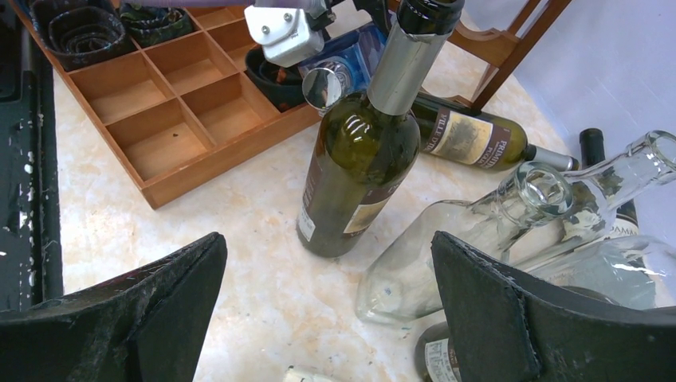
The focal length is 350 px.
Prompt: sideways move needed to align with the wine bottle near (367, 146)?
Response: right 2.3 centimeters

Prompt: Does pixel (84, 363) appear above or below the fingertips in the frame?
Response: below

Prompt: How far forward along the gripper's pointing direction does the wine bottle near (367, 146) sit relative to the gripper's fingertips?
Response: 8.8 centimeters

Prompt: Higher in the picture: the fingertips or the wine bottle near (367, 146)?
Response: the wine bottle near (367, 146)

